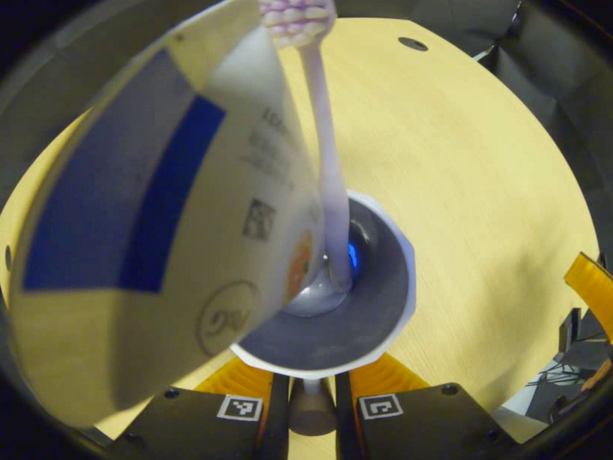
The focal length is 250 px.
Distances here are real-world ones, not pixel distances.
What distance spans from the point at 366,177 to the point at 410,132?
0.348ft

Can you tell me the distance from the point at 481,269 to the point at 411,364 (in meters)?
0.157

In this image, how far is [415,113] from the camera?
28.4 centimetres

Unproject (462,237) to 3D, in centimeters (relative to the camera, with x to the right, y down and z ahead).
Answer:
(18.8, 1.0, 24.4)

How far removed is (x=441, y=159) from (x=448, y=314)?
0.221 metres

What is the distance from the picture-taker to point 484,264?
0.238 m

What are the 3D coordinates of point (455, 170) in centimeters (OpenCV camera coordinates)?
(19.8, -9.0, 26.4)

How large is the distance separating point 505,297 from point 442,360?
0.433ft

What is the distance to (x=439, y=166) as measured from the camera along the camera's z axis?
26.2 cm

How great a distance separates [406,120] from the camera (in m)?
0.278

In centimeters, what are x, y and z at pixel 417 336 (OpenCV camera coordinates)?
(12.4, 13.5, 22.1)

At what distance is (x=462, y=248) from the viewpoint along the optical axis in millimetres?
241

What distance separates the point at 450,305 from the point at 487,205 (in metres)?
0.162

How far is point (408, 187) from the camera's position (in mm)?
256

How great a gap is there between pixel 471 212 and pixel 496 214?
5.1cm

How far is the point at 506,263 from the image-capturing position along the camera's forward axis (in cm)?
23.8

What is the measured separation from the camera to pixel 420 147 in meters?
0.266

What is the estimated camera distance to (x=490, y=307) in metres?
0.226
